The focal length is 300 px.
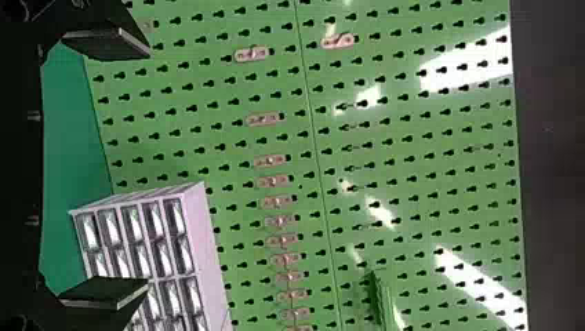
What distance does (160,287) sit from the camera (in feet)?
1.93

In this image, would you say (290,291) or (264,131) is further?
(290,291)

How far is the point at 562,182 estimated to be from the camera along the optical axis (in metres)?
1.94

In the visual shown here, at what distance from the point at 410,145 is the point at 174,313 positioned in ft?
2.09

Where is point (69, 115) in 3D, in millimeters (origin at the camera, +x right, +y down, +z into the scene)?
(-456, -107, 608)

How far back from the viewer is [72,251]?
0.56 m

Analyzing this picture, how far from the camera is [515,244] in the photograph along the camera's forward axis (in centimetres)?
76.1

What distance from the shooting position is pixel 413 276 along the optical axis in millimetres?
765

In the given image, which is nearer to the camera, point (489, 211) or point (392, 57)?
point (392, 57)

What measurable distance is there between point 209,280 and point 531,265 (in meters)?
2.32

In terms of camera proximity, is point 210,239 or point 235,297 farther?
point 235,297

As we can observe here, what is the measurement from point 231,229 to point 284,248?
142mm

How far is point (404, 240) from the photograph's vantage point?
0.75m

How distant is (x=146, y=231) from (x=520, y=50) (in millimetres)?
2262

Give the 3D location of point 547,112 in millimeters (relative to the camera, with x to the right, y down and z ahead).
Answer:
(1621, -349, 1873)

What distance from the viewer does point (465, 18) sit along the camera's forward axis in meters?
0.69

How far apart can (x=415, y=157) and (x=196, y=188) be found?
0.52 meters

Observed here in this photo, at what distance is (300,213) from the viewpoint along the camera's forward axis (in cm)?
73.5

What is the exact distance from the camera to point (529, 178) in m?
1.93

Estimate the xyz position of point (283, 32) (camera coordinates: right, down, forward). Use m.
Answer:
(-0.018, -0.309, 0.681)

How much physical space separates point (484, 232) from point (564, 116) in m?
1.75
